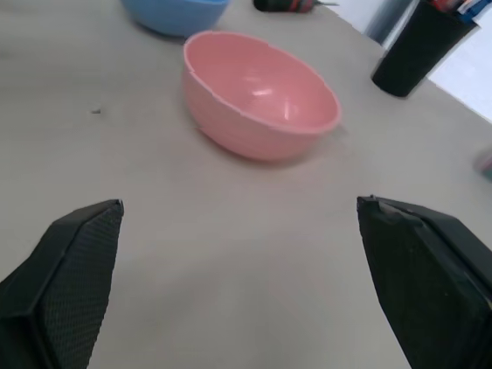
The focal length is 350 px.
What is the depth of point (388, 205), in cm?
8.7
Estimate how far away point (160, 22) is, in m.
0.35
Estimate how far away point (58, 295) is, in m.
0.06
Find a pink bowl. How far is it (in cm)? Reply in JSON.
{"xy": [253, 97], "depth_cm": 33.9}
